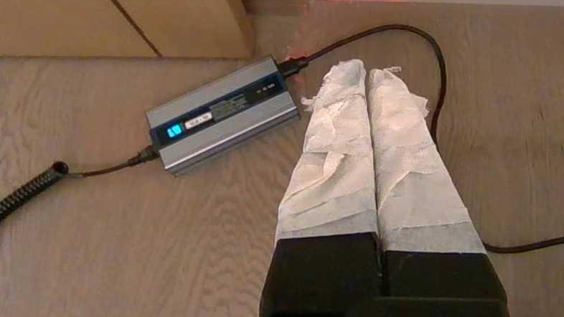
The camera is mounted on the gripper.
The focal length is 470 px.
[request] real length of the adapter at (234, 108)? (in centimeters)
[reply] 22.5
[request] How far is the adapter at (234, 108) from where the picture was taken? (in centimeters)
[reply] 75.1
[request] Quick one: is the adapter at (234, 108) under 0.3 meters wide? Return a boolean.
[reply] true
